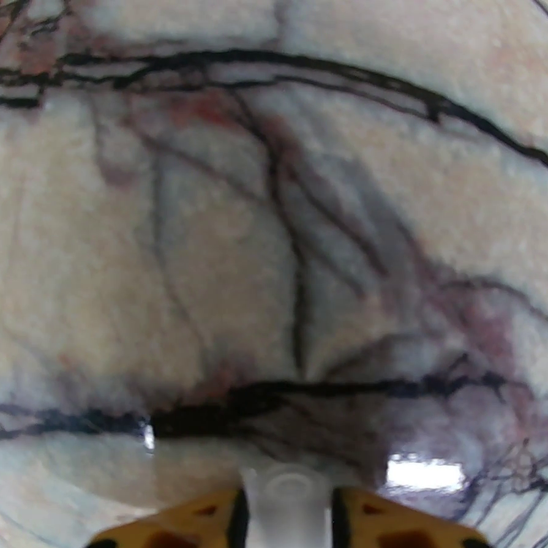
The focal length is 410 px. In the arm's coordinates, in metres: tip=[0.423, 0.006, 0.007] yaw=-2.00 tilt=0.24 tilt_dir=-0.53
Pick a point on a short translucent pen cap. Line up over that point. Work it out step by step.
Short translucent pen cap: at (292, 526)
Where the gripper would land: (268, 489)
Gap right in the picture ≈ 0.005 m
Gap up in the picture ≈ -0.004 m
Picture right, in the arm's axes = (cos(yaw), sin(yaw)) = (cos(-2.00), sin(-2.00)) = (-0.416, -0.909)
Picture up, in the arm's axes = (-sin(yaw), cos(yaw)) = (0.909, -0.416)
Move = gap right × picture right + gap up × picture up = 0.005 × (-0.416, -0.909) + (-0.004) × (0.909, -0.416) = (-0.006, -0.003) m
Goal = tip + move = (0.423, 0.006) + (-0.006, -0.003) = (0.417, 0.003) m
Distance to move = √((-0.006)² + (-0.003)²) = 0.007 m
Lined up before the move (within 0.02 m)? 0.007 < 0.02, so yes
